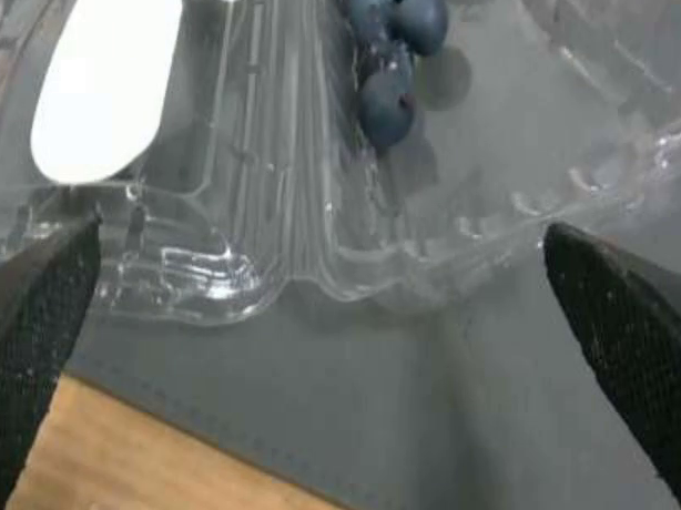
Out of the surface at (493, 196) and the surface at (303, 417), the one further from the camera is the surface at (493, 196).
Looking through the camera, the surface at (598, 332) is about 11 cm away.
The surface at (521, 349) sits 15 cm from the camera.
